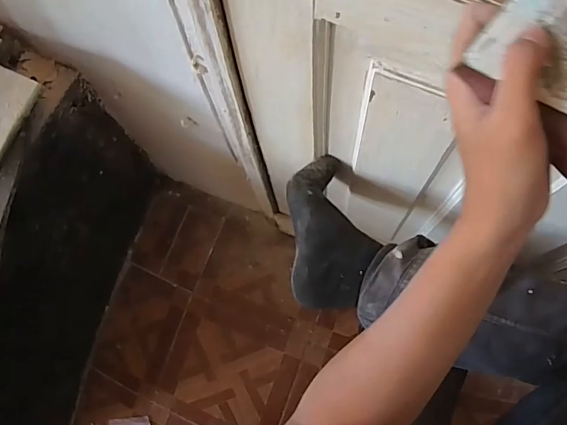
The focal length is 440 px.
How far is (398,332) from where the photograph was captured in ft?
0.881

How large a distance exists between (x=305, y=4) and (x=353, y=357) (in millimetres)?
270

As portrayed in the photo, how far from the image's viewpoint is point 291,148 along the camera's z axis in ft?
1.994

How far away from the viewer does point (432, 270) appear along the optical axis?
25.5cm

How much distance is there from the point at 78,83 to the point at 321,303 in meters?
0.571

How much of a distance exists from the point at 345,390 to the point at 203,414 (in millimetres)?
784

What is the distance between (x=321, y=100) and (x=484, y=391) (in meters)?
0.798

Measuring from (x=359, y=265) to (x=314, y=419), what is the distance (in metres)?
0.239

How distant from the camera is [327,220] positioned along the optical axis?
0.550 m

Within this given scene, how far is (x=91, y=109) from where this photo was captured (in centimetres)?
77.3

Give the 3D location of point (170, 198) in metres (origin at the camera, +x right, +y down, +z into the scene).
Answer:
(-0.293, -0.031, 1.109)

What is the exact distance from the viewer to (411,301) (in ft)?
0.876

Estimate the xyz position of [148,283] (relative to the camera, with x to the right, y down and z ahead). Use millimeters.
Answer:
(-351, 183, 1081)

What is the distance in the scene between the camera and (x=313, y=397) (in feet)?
1.048

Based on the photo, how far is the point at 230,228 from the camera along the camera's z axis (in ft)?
3.572

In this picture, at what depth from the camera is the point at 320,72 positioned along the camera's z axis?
1.363 feet

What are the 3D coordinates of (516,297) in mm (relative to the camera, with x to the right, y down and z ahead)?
(267, 106, 456)
